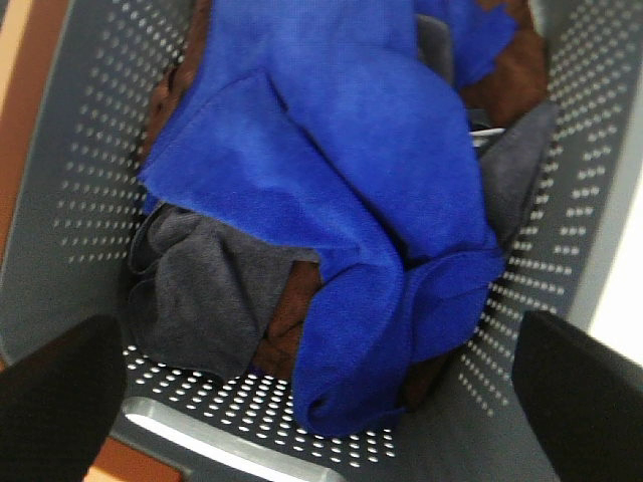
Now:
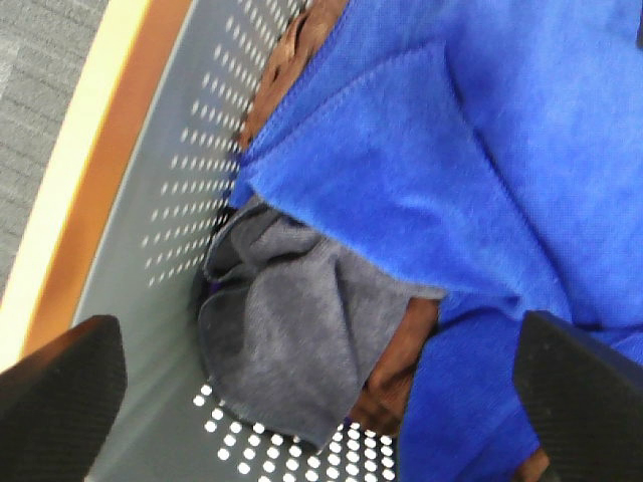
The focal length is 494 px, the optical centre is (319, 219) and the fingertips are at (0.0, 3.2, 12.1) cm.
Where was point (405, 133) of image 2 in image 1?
[247, 134]
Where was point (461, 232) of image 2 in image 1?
[304, 199]
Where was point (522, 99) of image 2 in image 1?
[318, 98]
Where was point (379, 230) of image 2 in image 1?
[244, 206]
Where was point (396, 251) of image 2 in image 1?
[261, 221]
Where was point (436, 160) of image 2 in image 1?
[272, 149]
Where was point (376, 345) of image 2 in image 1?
[268, 303]
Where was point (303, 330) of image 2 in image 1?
[203, 293]
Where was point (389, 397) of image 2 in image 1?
[285, 342]
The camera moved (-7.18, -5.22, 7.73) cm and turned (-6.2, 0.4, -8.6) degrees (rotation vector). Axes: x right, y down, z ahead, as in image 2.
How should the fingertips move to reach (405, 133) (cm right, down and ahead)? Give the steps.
In image 1: (247, 134)
Lens distortion: small
Without the rotation = (247, 134) rotated by (6.2, -0.4, 8.6) degrees = (260, 67)
Parallax in x = 260 - 405 = -145 px
Pixels from centre = 260 - 319 = -59 px
Depth = (focal length · move right - pixels from centre · move ahead) / parallax = (494 · (-7.18) - (-59) · 7.73) / (-145) = (-3546.92 - (-456.07)) / (-145) = -3090.85 / (-145) = 21.3 cm
Right of the camera = (x - centre x) · depth / focal length = (405 - 319) · 21.3 / 494 = 3.7 cm
Down from the camera = (y - centre y) · depth / focal length = (133 - 219) · 21.3 / 494 = -3.7 cm
Offset = (right, down, depth) - fingertips = (3.7, -3.7, 21.3) - (0.0, 3.2, 12.1) = (3.7, -6.9, 9.2) cm
Between the fingers? no
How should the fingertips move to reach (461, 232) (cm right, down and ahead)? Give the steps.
In image 1: (304, 199)
Lens distortion: small
Without the rotation = (304, 199) rotated by (6.2, -0.4, 8.6) degrees = (308, 143)
Parallax in x = 308 - 461 = -153 px
Pixels from centre = 308 - 319 = -11 px
Depth = (focal length · move right - pixels from centre · move ahead) / parallax = (494 · (-7.18) - (-11) · 7.73) / (-153) = (-3546.92 - (-85.03)) / (-153) = -3461.89 / (-153) = 22.6 cm
Right of the camera = (x - centre x) · depth / focal length = (461 - 319) · 22.6 / 494 = 6.5 cm
Down from the camera = (y - centre y) · depth / focal length = (232 - 219) · 22.6 / 494 = 0.6 cm
Offset = (right, down, depth) - fingertips = (6.5, 0.6, 22.6) - (0.0, 3.2, 12.1) = (6.5, -2.6, 10.5) cm
Between the fingers? no
